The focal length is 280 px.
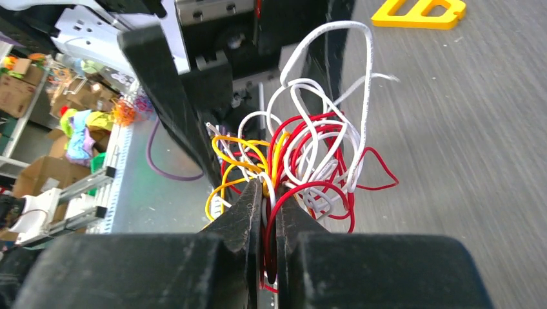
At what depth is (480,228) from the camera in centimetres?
30.1

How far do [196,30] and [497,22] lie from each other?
1.379 ft

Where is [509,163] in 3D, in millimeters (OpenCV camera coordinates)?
(262, 9, 309)

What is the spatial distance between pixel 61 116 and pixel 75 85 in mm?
415

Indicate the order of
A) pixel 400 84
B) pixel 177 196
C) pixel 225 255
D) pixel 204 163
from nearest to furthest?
1. pixel 225 255
2. pixel 204 163
3. pixel 400 84
4. pixel 177 196

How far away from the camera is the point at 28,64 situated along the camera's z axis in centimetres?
312.7

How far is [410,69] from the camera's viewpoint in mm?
419

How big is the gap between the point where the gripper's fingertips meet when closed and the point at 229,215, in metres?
0.057

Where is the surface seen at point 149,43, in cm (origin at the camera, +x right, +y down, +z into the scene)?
(-6.2, -5.5, 13.7)

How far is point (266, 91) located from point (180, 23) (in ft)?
1.402

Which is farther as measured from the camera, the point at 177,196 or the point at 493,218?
the point at 177,196

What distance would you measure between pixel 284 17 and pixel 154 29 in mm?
81

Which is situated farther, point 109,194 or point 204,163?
point 109,194

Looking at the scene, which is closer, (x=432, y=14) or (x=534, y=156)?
(x=534, y=156)

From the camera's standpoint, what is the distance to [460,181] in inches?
12.91

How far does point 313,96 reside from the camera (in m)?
0.221

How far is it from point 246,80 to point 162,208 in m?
0.470

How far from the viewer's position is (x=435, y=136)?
0.363 metres

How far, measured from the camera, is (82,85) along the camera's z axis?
2.952m

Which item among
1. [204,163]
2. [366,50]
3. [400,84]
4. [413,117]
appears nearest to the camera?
[204,163]

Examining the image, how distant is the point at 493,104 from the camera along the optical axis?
0.340 metres

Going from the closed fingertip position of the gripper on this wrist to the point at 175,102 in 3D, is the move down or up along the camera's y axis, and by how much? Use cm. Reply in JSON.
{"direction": "up", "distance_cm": 4.8}

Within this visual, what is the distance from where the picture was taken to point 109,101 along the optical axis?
290.6 cm

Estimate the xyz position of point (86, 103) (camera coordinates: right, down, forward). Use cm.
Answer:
(-197.3, -53.9, 288.5)

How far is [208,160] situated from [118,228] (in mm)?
615

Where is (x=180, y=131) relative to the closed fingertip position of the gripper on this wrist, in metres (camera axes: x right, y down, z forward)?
(-0.056, -0.032, 0.025)

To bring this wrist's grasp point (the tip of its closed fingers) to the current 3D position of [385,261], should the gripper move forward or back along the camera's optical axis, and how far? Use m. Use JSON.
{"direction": "back", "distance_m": 0.117}
